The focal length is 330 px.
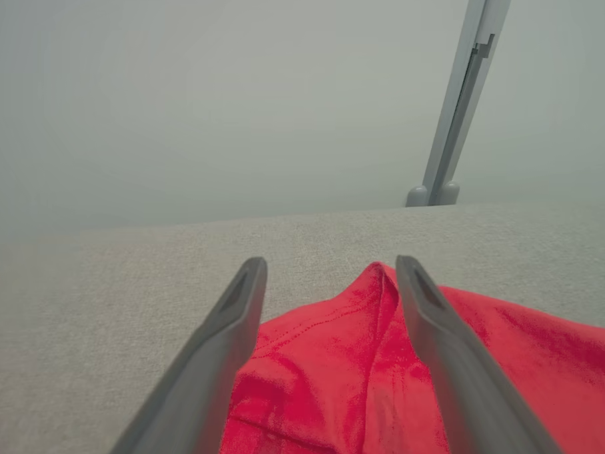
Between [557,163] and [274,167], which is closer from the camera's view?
[274,167]

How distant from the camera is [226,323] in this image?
80 mm

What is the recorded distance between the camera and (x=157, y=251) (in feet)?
0.909

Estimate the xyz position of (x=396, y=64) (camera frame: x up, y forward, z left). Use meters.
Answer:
(0.249, 0.497, -0.144)

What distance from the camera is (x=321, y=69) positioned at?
486mm

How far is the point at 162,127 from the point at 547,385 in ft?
1.738

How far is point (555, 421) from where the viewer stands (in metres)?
0.120

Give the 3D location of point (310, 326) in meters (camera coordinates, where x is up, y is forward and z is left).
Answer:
(-0.057, 0.184, -0.005)

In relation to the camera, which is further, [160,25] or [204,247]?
[160,25]

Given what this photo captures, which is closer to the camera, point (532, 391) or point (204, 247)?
point (532, 391)

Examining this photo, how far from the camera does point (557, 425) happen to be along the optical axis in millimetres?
118

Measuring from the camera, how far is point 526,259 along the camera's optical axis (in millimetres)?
251

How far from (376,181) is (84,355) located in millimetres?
522

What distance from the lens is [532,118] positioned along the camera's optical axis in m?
0.582

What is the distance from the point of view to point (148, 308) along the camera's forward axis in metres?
0.219

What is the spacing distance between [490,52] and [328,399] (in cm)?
59.4

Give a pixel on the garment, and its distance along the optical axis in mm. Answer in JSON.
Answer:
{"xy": [343, 381], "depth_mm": 152}

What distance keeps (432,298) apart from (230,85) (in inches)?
18.74
